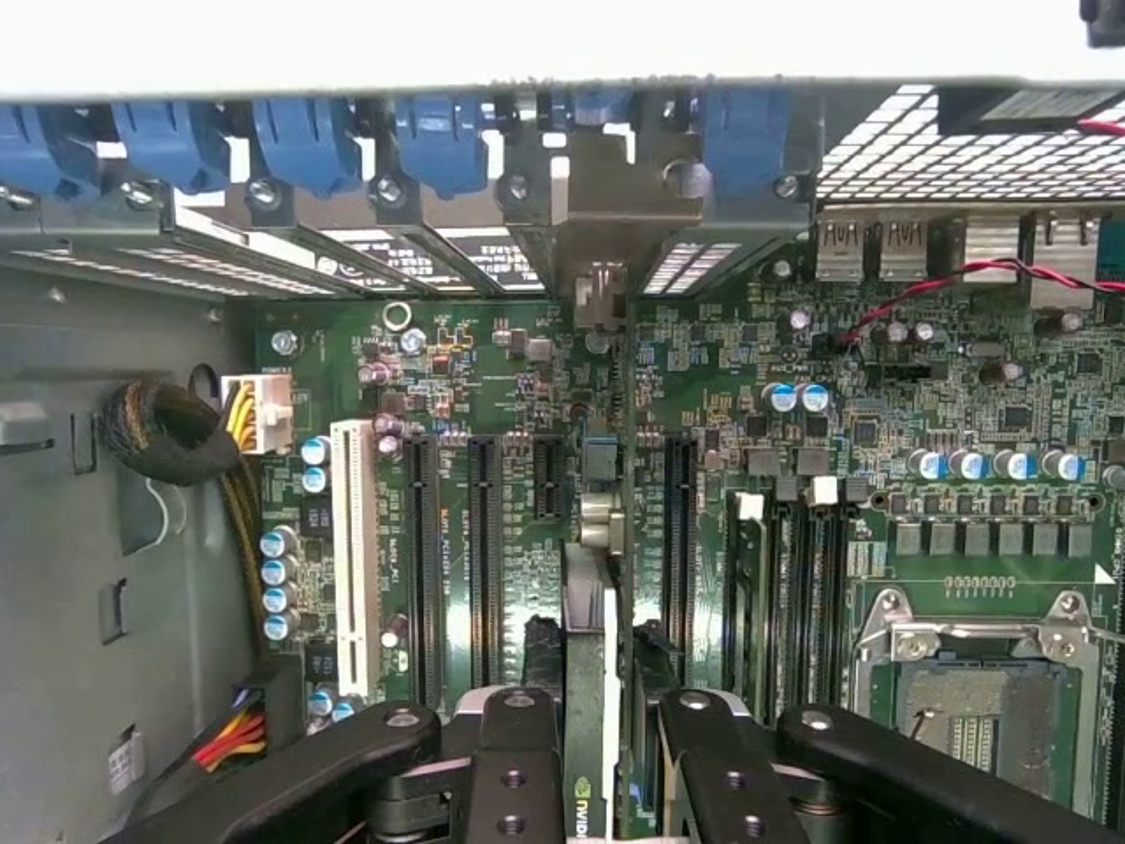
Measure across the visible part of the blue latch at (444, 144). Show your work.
Physical span ≈ 1.1 cm
Edges: (399, 152), (481, 139)
Span in pixels = √((481 - 399)² + (152 - 139)²) = 83 px
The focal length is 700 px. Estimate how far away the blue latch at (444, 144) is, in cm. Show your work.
Depth = focal length · physical span / span in pixels = 700 · 1.1 / 83 = 9.3 cm
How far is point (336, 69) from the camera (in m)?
0.066
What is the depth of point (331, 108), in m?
0.093
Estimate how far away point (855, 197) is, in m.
0.173
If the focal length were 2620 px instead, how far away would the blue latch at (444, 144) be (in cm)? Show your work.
Depth = focal length · physical span / span in pixels = 2620 · 1.1 / 83 = 34.7 cm
